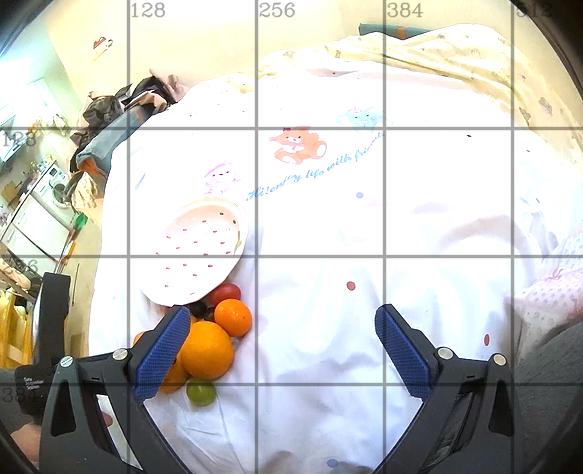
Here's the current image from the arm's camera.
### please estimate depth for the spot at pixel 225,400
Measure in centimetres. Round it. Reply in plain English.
The camera's distance to the spot at pixel 225,400 comes out to 18 cm.

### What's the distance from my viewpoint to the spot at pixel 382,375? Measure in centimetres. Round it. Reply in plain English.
The range from the camera to the spot at pixel 382,375 is 16 cm.

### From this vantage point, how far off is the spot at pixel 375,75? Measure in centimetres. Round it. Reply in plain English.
Looking through the camera, the spot at pixel 375,75 is about 55 cm away.

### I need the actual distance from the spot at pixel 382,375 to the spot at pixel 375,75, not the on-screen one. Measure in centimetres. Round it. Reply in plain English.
The segment joining the spot at pixel 382,375 and the spot at pixel 375,75 has a length of 81 cm.

